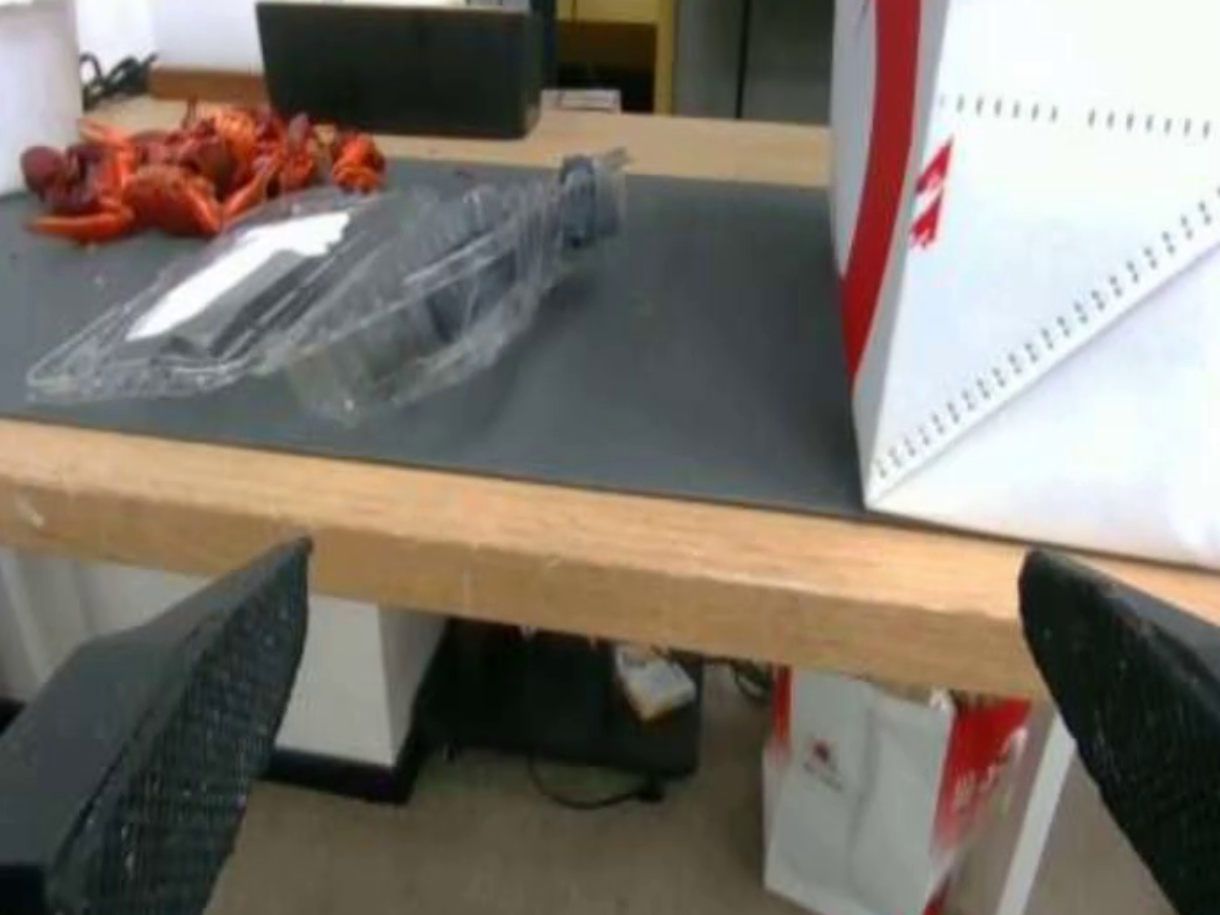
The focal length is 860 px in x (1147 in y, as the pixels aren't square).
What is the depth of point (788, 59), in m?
2.71
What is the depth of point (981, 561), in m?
0.27
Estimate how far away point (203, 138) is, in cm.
56.4
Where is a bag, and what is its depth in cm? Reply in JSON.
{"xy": [878, 780], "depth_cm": 105.4}
